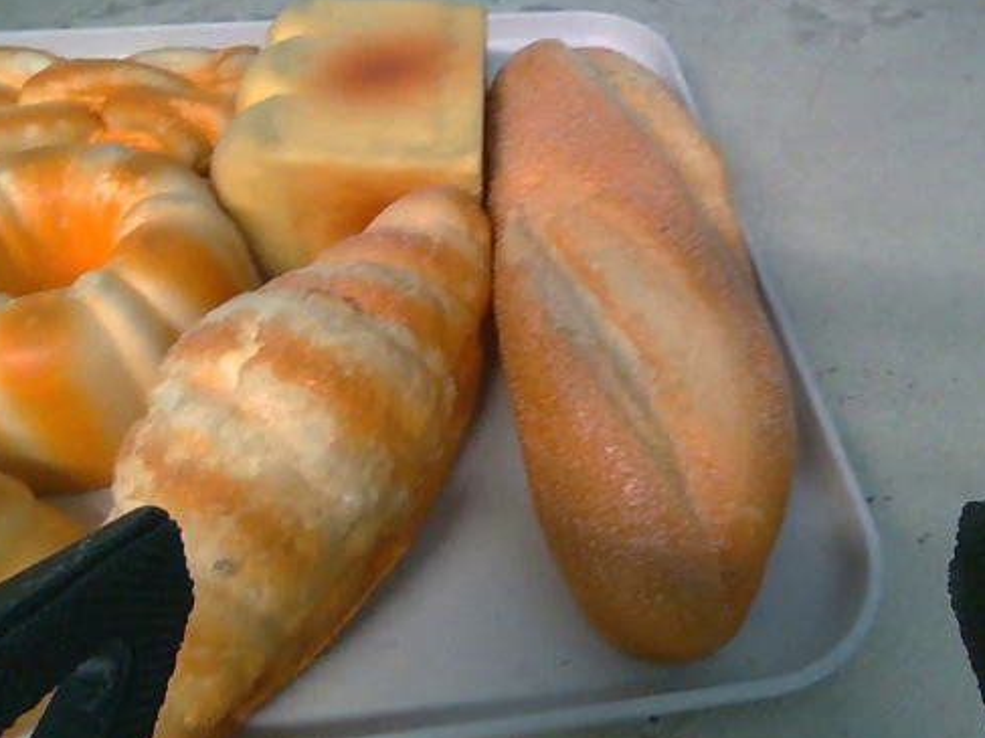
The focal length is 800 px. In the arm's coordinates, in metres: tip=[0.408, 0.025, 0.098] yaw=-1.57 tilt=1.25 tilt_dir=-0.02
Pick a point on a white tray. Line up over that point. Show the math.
White tray: at (472, 646)
Spot straight below the gripper: (545, 732)
Error right in the image ≈ -0.016 m
Error up in the image ≈ 0.019 m
Image right, in the arm's axes = (cos(yaw), sin(yaw)) = (cos(-1.57), sin(-1.57)) = (0.001, -1.000)
Image up, in the arm's axes = (-sin(yaw), cos(yaw)) = (1.000, 0.001)
Move = error right × image right + error up × image up = -0.016 × (0.001, -1.000) + 0.019 × (1.000, 0.001) = (0.019, 0.016) m
New position = tip + move = (0.408, 0.025) + (0.019, 0.016) = (0.427, 0.041) m
Length of the move = √(0.019² + 0.016²) = 0.025 m
Lined up before the move (within 0.02 m)? 0.025 ≥ 0.02, so no
